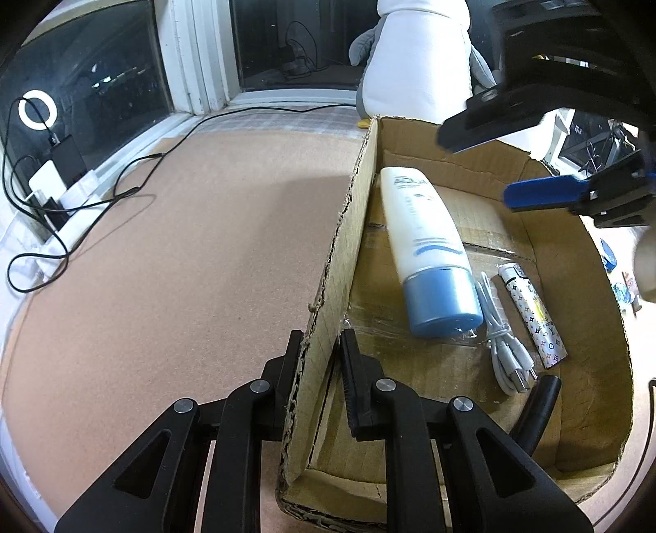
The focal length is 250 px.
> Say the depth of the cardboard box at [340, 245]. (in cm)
Somewhere near 10.6 centimeters.
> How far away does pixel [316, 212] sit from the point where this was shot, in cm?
Approximately 20.3 centimeters.
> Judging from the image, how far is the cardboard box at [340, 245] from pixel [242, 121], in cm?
About 39.3 centimeters.
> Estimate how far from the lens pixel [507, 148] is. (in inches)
Somewhere near 6.7 inches.
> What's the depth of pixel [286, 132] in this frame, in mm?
It's 311 millimeters away.
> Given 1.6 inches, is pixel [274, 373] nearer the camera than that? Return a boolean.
false
